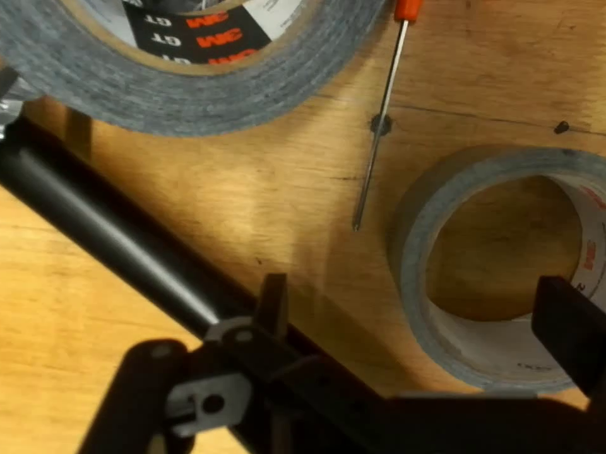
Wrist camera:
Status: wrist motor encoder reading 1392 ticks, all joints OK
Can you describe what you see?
I see two rolls of grey tape, a thin screwdriver-like tool and a black tube on a wooden surface, with dark gripper parts at the bottom.
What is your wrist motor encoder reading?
1392 ticks
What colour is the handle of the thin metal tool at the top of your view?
The handle is orange-red.
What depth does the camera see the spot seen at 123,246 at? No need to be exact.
about 0.18 meters
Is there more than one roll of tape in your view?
Yes, there is.
